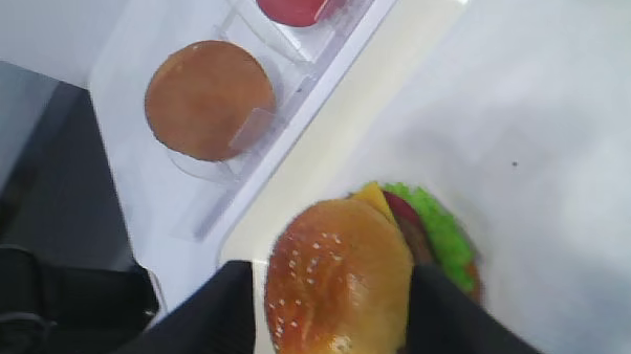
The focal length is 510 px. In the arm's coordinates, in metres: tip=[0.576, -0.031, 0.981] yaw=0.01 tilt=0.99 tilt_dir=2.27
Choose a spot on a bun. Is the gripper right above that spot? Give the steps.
Bun: at (341, 261)
Spot straight below the gripper: (582, 321)
Gap right in the picture ≈ -0.074 m
Gap up in the picture ≈ 0.026 m
Picture right, in the arm's axes = (cos(yaw), sin(yaw)) = (cos(0.01), sin(0.01)) = (1.000, 0.010)
Picture up, in the arm's axes = (-sin(yaw), cos(yaw)) = (-0.010, 1.000)
Move = gap right × picture right + gap up × picture up = -0.074 × (1.000, 0.010) + 0.026 × (-0.010, 1.000) = (-0.074, 0.025) m
Goal = tip + move = (0.576, -0.031) + (-0.074, 0.025) = (0.502, -0.006) m
Distance to move = √((-0.074)² + 0.025²) = 0.078 m
Lined up (within 0.02 m)? 0.078 ≥ 0.02, so no
